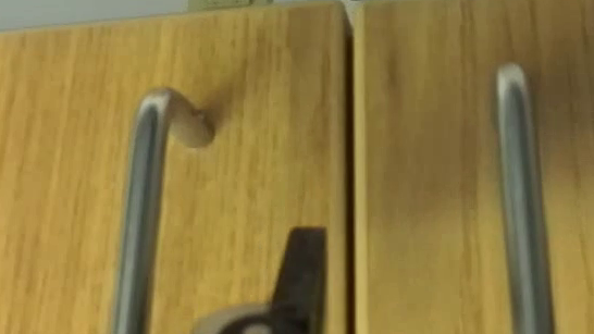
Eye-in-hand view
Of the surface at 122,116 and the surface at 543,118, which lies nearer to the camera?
It looks like the surface at 543,118 is nearer.

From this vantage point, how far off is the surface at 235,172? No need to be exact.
I'd say 197 millimeters.

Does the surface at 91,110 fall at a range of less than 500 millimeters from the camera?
yes

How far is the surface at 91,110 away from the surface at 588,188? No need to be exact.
Roughly 127 millimeters in a straight line.

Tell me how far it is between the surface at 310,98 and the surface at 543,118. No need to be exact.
About 57 millimeters apart.

